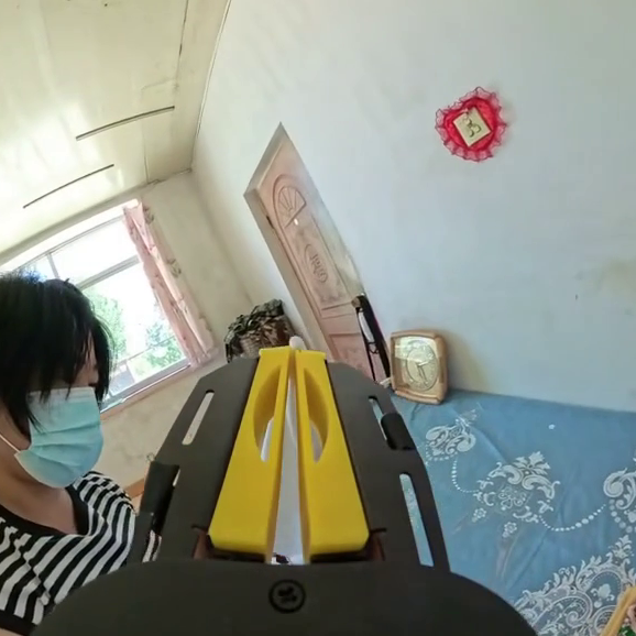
> What's the camera's distance to the spot at (175,127) in meters? Number only.
2.78
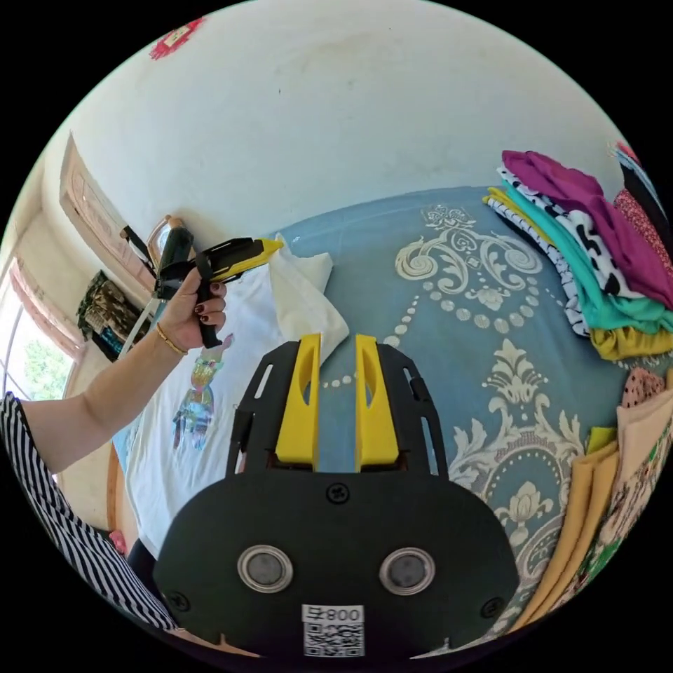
> What's the camera's distance to the spot at (391,204) in meters? Number only.
0.46
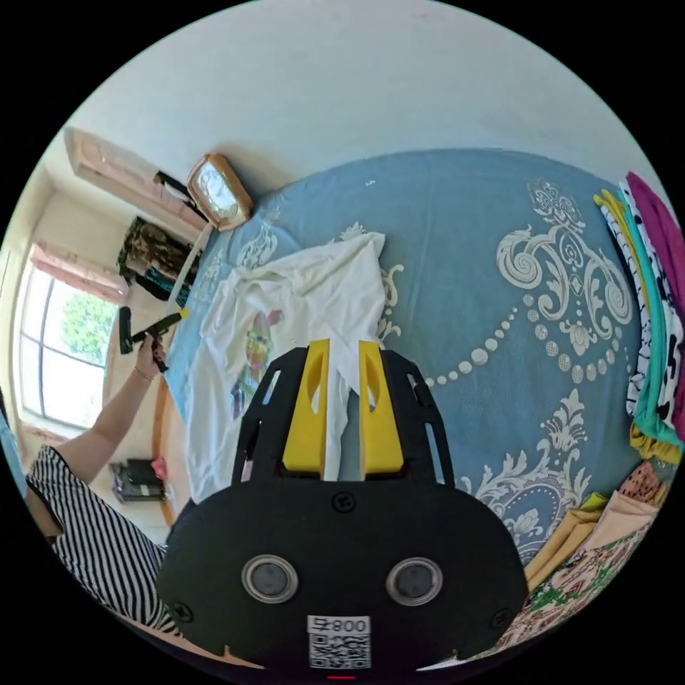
> What's the camera's distance to the spot at (494,337) in meters? Number only.
0.22
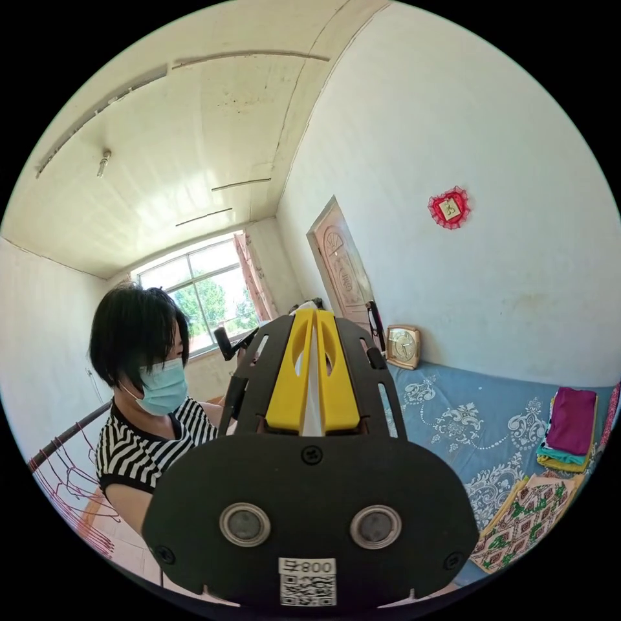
> What's the camera's distance to the spot at (228,239) in meters? Number only.
3.68
